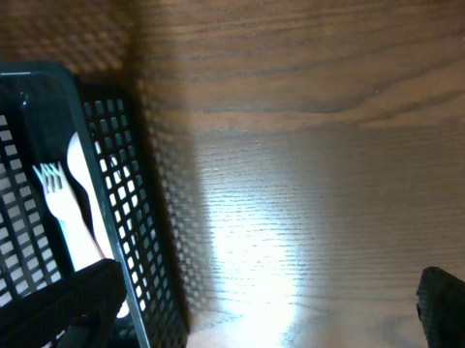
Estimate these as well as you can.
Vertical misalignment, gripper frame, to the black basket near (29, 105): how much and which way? Up 13mm
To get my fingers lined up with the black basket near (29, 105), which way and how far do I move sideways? Left 203mm
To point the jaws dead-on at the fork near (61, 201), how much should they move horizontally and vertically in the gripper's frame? Left 182mm, down 65mm
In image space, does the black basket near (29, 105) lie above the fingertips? Yes
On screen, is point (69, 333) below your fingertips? Yes
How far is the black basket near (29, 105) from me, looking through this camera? 263mm
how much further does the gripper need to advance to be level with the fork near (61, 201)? 164mm
